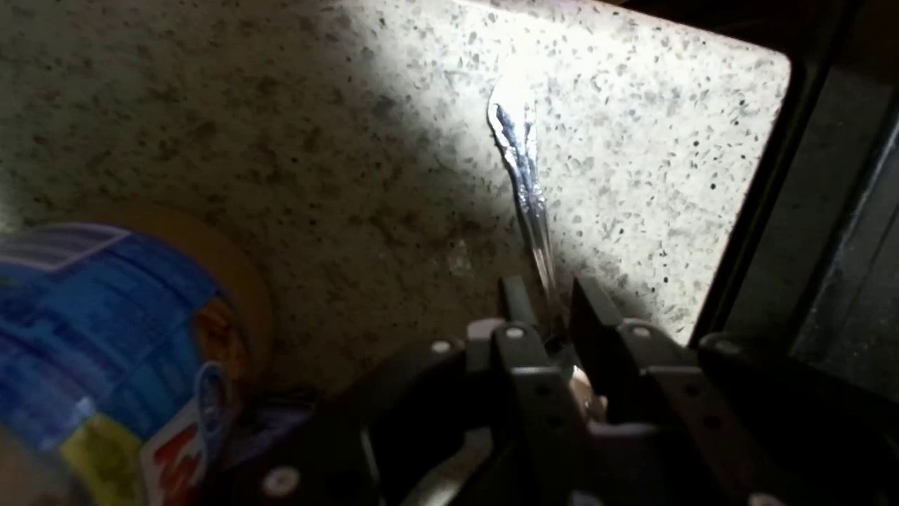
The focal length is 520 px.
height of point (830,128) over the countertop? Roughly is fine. Approx. 0.02m
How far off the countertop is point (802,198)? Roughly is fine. Approx. 0.02m
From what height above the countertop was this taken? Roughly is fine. Approx. 0.22m
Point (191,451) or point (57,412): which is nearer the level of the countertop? Point (191,451)
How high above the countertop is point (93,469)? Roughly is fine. Approx. 0.13m
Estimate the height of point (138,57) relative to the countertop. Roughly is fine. Approx. 0.00m
